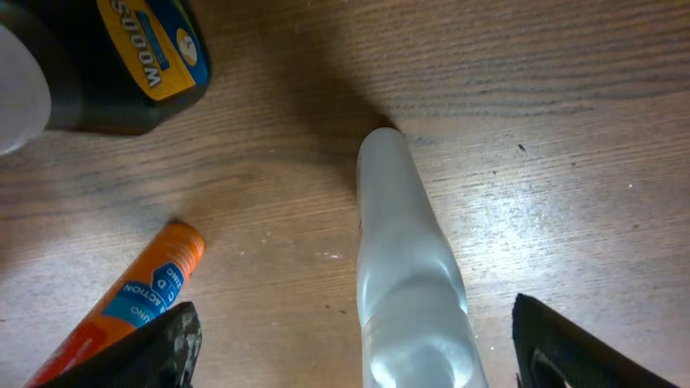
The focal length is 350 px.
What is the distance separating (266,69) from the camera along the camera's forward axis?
6.39 inches

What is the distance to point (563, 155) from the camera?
0.582 feet

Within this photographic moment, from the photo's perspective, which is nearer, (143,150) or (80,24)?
(80,24)

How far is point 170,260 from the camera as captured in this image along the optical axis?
0.18 metres

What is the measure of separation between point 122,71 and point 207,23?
67 millimetres

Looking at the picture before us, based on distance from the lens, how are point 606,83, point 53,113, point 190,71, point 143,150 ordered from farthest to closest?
point 143,150, point 606,83, point 190,71, point 53,113

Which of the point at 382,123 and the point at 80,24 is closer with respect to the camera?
the point at 80,24

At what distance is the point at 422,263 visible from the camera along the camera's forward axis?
0.09m

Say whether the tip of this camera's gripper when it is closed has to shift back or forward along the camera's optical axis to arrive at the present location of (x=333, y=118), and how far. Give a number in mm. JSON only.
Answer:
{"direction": "forward", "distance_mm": 77}

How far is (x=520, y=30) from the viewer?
0.15m

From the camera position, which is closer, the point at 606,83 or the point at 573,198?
the point at 606,83

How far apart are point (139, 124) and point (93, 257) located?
0.15m

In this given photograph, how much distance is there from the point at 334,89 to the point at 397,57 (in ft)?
0.10

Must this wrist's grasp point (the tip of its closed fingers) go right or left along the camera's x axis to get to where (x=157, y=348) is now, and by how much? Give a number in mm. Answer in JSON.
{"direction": "left", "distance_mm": 39}

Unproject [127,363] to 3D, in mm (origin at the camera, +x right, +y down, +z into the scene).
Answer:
(-40, 32, 65)

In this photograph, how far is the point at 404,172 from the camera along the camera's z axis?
0.431ft

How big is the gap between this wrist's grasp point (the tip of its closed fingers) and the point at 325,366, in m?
0.19

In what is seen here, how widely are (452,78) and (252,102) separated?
9.5cm

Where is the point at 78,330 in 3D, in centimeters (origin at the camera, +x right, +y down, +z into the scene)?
(-10.5, 5.5, 13.7)

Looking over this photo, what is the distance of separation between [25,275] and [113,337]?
14.6 centimetres

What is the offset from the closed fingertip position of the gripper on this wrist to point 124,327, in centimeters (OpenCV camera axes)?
(-8.9, 2.0, 4.7)

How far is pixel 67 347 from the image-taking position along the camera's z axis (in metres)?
0.13

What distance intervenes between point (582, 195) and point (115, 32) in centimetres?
21.9

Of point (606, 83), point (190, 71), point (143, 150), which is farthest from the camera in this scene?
point (143, 150)

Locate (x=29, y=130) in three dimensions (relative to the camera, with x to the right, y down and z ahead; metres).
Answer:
(-0.067, -0.013, 0.074)

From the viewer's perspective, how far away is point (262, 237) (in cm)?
20.6

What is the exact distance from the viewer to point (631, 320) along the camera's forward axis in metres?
0.23
